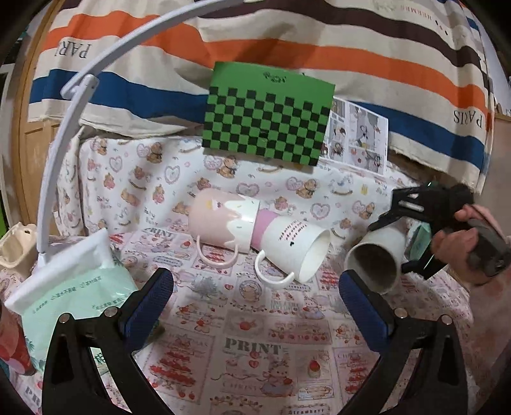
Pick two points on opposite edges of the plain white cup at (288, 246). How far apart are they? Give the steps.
Actual size ≈ 9.3 cm
Opposite edges: (276, 289), (297, 220)
Apparent size = √((297 − 276)² + (289 − 220)²) = 72 px
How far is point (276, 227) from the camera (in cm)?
25.8
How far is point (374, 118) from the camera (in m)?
0.377
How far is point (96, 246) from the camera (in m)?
0.122
